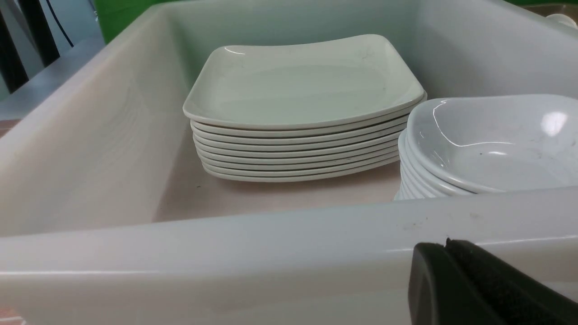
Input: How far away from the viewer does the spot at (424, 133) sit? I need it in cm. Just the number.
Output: 26.6
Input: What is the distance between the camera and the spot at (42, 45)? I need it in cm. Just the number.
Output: 82.3
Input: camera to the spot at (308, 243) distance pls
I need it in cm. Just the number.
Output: 14.5
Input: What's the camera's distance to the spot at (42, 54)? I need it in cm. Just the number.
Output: 82.9
